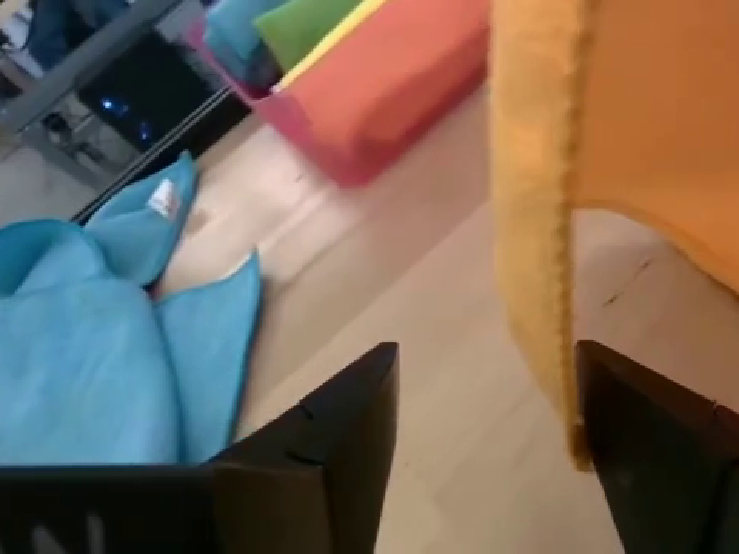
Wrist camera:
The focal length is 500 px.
Q1. How far do I shift left or right to line up with the teal towel at (68, 330), in inches?
A1. 7.9 inches left

Q2. I need the approach-axis distance from the fingertips to the teal towel at (68, 330). (Unit: inches)
A2. 5.3 inches

